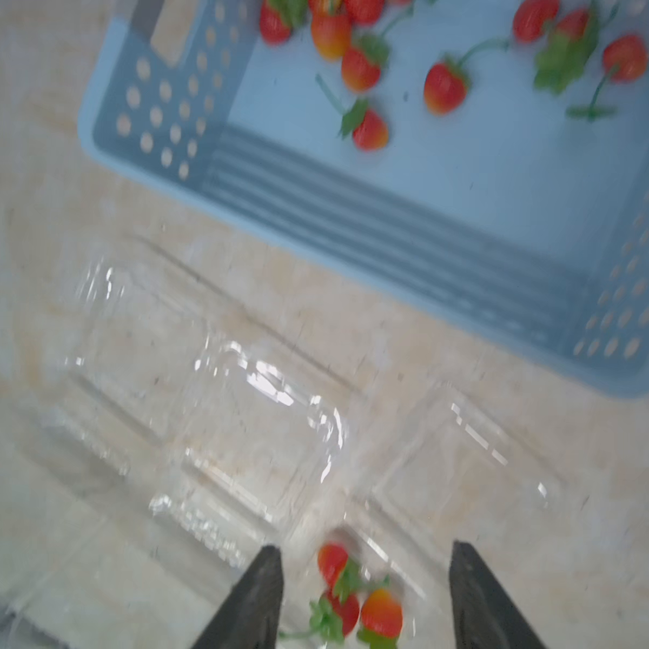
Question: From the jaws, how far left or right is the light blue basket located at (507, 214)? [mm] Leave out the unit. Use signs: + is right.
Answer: 84

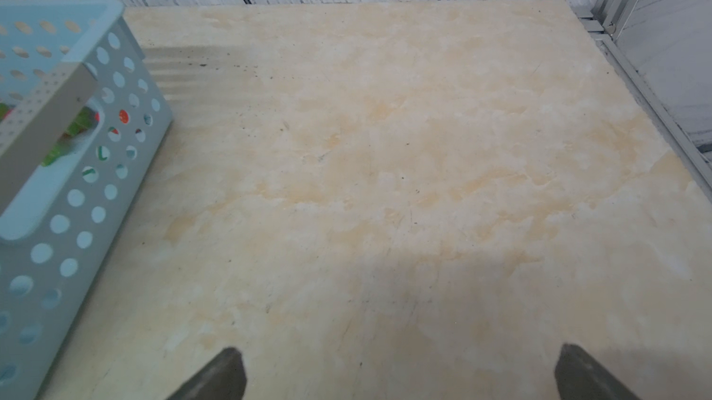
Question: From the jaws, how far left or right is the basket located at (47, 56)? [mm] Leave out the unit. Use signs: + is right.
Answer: -222

